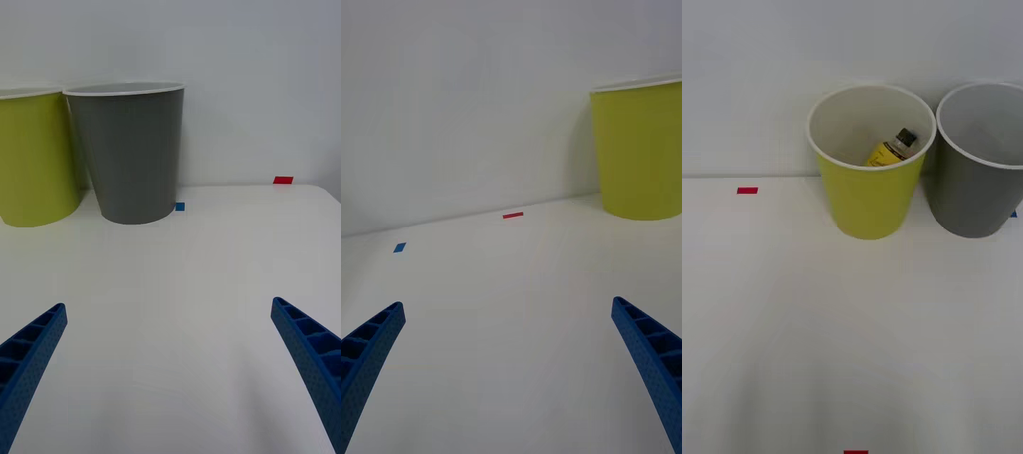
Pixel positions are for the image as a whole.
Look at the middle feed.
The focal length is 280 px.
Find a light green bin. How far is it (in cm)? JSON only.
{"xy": [639, 148], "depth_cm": 44.8}
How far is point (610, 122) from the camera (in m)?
0.459
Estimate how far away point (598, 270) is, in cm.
40.8
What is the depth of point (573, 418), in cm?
23.1
